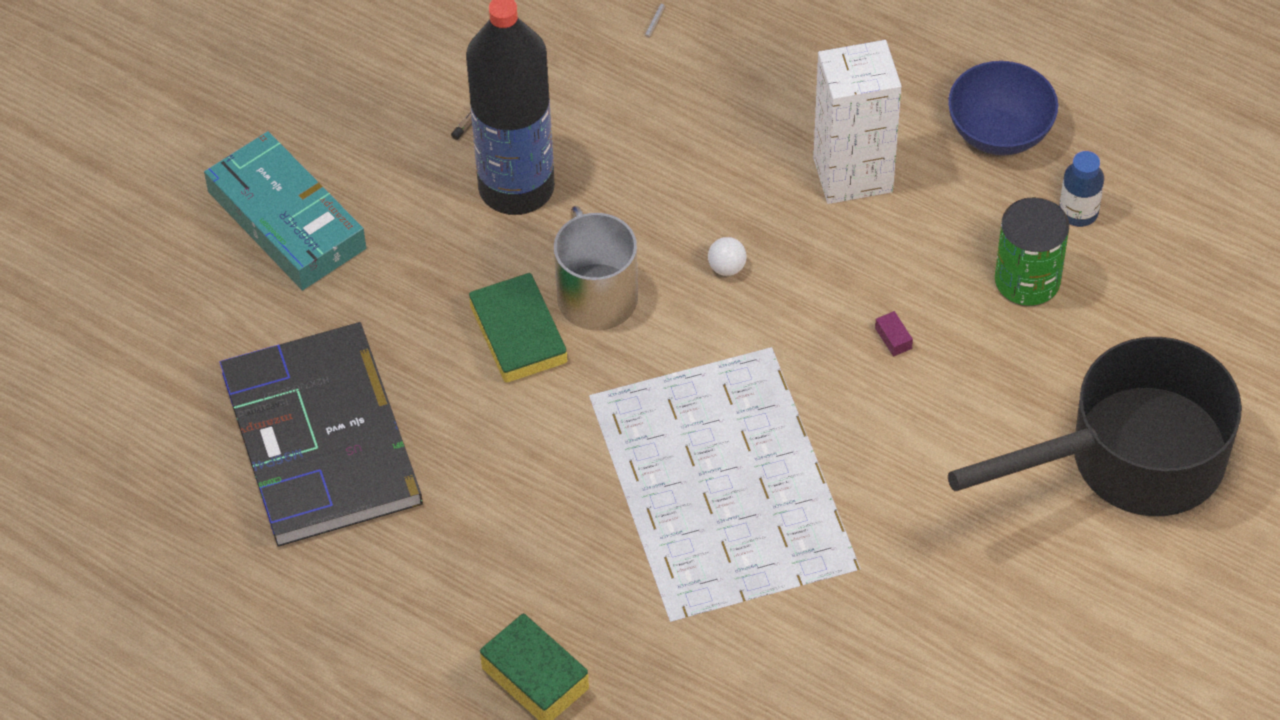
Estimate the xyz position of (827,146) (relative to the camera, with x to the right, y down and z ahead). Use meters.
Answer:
(0.209, -0.238, 3.683)

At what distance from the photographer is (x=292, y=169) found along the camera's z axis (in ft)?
12.273

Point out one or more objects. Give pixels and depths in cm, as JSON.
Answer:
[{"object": "ball", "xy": [727, 256], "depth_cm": 366.5}, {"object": "block", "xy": [893, 333], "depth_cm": 362.7}]

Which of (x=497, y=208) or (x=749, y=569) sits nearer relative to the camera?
(x=749, y=569)

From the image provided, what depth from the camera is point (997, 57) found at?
3.869 m

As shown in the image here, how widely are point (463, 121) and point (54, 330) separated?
528 millimetres

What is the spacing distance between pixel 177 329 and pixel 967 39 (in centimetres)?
98.5

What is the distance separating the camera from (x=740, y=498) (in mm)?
3533

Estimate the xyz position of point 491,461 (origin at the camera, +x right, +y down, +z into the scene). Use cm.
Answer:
(-16.0, 10.9, 356.5)

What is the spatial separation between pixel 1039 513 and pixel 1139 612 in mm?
155

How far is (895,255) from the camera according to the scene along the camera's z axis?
3710 mm

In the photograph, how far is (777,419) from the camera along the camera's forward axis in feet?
11.775

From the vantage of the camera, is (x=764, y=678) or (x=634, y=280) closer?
(x=764, y=678)

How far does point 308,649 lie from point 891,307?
2.482ft

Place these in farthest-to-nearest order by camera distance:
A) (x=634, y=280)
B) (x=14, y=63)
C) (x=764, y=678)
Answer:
1. (x=14, y=63)
2. (x=634, y=280)
3. (x=764, y=678)

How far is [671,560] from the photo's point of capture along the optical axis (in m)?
3.491

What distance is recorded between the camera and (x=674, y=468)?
11.666 ft

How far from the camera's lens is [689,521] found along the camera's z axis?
3518mm
